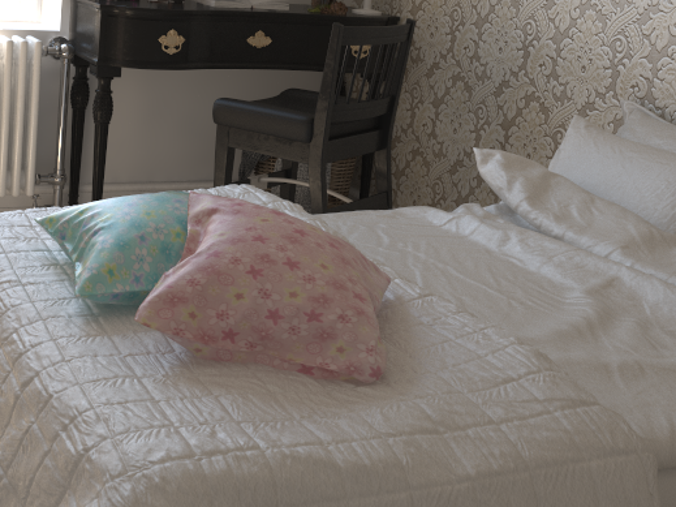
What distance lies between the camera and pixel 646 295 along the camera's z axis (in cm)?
217

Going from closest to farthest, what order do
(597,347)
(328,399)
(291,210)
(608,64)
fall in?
(328,399) → (597,347) → (291,210) → (608,64)

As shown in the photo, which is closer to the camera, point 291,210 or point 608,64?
point 291,210

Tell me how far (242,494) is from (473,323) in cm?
60

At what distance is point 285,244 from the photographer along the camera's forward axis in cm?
172

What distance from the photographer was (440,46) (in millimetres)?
3807

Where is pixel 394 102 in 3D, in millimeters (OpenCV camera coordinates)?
(173, -460, 3527)

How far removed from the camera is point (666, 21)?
2961 millimetres

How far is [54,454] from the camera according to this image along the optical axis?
1.44 metres

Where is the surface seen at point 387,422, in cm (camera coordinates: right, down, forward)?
(6, 21, 151)

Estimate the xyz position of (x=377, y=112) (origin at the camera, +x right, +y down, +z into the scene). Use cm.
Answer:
(12, -42, 342)

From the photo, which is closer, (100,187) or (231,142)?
(231,142)

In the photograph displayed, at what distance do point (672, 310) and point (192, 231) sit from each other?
2.86ft

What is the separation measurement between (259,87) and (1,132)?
3.33 feet

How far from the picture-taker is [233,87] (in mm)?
4159

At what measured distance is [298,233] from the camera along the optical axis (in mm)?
1756

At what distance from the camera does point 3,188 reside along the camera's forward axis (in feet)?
12.1

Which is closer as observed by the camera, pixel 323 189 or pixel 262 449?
pixel 262 449

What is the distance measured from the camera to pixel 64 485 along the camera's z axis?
4.60 ft

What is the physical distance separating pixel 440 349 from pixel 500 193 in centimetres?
100

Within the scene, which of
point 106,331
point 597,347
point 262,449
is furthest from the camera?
point 597,347

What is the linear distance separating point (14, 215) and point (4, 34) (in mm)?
1650

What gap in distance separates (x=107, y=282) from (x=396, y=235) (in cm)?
88
